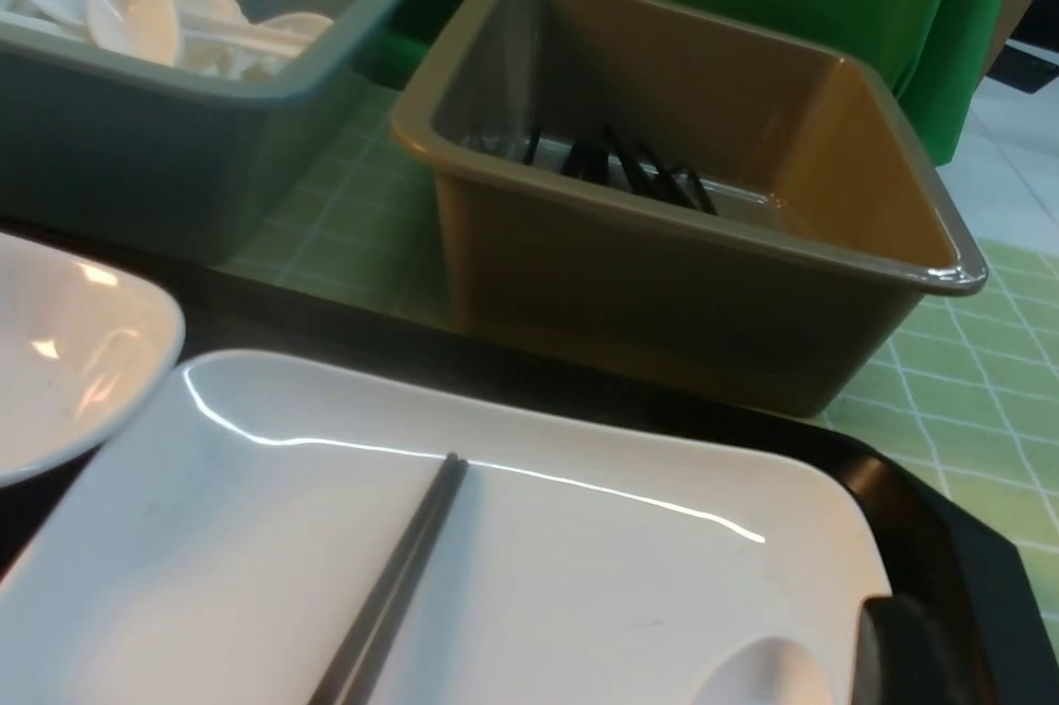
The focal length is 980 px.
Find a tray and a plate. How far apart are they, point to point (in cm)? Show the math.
Tray: pixel (950, 561), depth ≈ 32.9 cm
Plate: pixel (641, 551), depth ≈ 33.0 cm
Gap across the image ≈ 10.3 cm
Depth gap = 33.0 - 32.9 = 0.1 cm
Total distance = √(gap across the image² + depth gap²) = √(10.3² + 0.1²) = 10.3 cm
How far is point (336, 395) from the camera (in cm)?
32.6
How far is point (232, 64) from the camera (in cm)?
47.8
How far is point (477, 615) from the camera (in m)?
0.29
